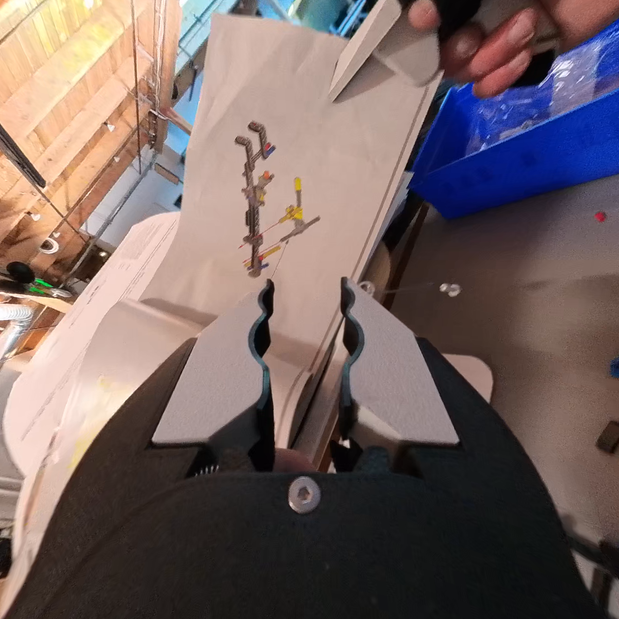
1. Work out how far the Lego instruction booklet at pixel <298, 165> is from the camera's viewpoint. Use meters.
Approximately 0.232 metres.
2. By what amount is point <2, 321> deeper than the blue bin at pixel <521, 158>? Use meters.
Approximately 4.331 metres.
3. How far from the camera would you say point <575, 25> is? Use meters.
Approximately 0.177 metres.
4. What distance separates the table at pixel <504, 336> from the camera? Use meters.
Approximately 0.291 metres.
